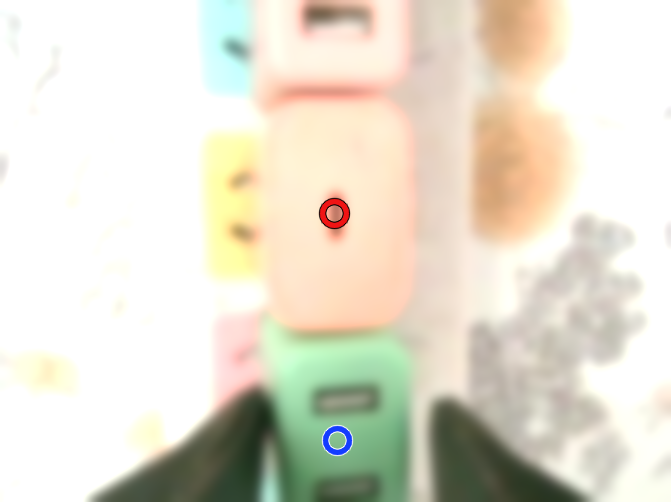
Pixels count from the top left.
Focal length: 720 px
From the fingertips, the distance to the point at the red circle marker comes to four centimetres.
